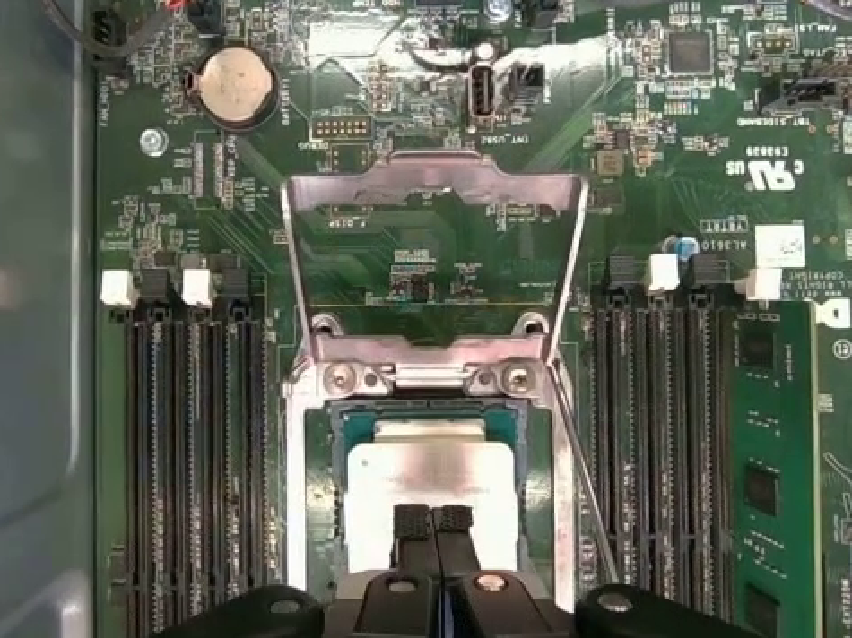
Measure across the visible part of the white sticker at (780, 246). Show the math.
Physical size: about 1.3 cm
Endpoints: (756, 246), (804, 246)
Apparent size = 804 - 756 = 48 px
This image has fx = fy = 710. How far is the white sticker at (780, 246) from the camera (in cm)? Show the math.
Distance from the camera = focal length * physical size / apparent size = 710 * 1.3 / 48 = 19.2 cm
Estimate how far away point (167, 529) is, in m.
0.188
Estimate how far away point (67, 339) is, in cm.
18.3
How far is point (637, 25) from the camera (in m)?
0.192
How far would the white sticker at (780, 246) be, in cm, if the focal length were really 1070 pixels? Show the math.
Distance from the camera = focal length * physical size / apparent size = 1070 * 1.3 / 48 = 29.0 cm
